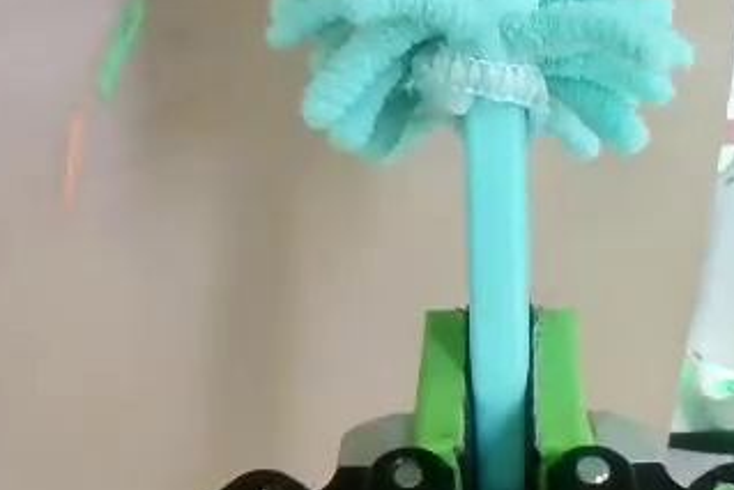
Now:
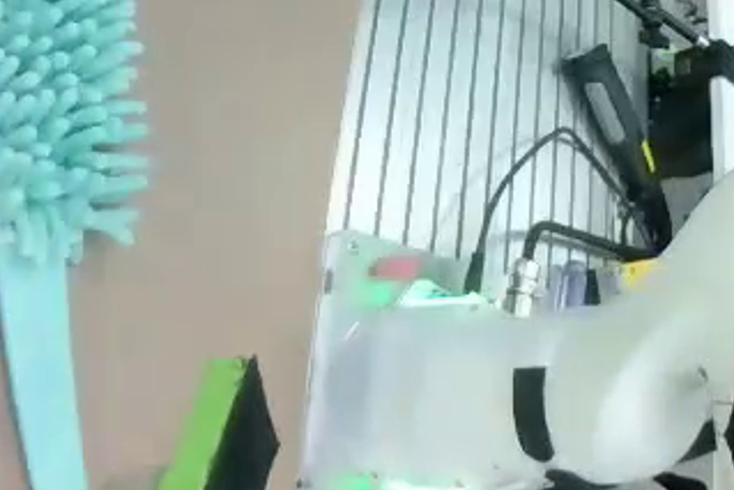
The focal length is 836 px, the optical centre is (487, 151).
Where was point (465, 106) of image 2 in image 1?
out of view
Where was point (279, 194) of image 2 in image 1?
hidden
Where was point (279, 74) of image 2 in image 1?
out of view
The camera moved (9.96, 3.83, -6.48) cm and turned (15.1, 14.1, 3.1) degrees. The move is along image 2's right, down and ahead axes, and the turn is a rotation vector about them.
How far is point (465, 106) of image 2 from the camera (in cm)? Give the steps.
In image 1: out of view, so can't triangulate
Depth ≈ 69.6 cm
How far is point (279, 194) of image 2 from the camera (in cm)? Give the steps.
In image 1: hidden, so can't triangulate
Depth ≈ 41.6 cm
